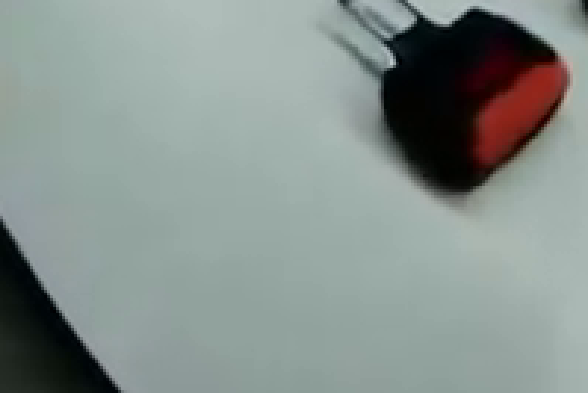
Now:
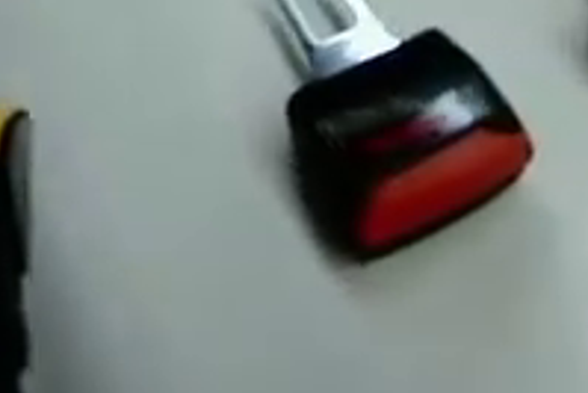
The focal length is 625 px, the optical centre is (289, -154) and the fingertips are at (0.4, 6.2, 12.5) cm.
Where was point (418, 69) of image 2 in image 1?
[477, 34]
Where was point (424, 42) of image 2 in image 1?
[472, 18]
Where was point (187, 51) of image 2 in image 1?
[272, 67]
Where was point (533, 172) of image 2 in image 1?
[571, 93]
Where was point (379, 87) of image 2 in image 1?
[453, 48]
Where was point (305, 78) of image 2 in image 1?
[381, 64]
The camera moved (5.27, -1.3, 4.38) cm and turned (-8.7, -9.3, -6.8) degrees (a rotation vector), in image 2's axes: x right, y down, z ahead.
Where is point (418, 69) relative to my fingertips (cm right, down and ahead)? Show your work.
Match in image 1: (477, 34)
Lens distortion: large, but it has little effect on this depth
Without the rotation = (477, 34) rotated by (8.7, 9.3, 6.8) degrees = (566, -30)
Shift in x = 566 − 418 = 148 px
Pixels from centre = 566 − 289 = 277 px
Depth = (focal length × move right − pixels from centre × move ahead) / shift = (625 × 5.27 − 277 × 4.38) / 148 = (3293.75 − 1213.26) / 148 = 2080.49 / 148 = 14.1 cm
Right of the camera ≈ 3.1 cm
Down from the camera ≈ 5.3 cm
From the fingertips = (right, down, depth) − fingertips = (3.1, 5.3, 14.1) − (0.4, 6.2, 12.5) = (2.7, -0.9, 1.6) cm
Would closing now pinch that exact spot? no
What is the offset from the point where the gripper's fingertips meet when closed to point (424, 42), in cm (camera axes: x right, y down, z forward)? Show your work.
Match in image 1: (472, 18)
Lens distortion: large, but it has little effect on this depth
Without the rotation = (472, 18) rotated by (8.7, 9.3, 6.8) degrees = (563, -47)
Shift in x = 563 − 424 = 139 px
Pixels from centre = 563 − 289 = 274 px
Depth = (focal length × move right − pixels from centre × move ahead) / shift = (625 × 5.27 − 274 × 4.38) / 139 = (3293.75 − 1200.12) / 139 = 2093.63 / 139 = 15.1 cm
Right of the camera ≈ 3.4 cm
Down from the camera ≈ 5.0 cm
From the fingertips = (right, down, depth) − fingertips = (3.4, 5.0, 15.1) − (0.4, 6.2, 12.5) = (3.0, -1.2, 2.6) cm
Would closing now pinch that exact spot? no
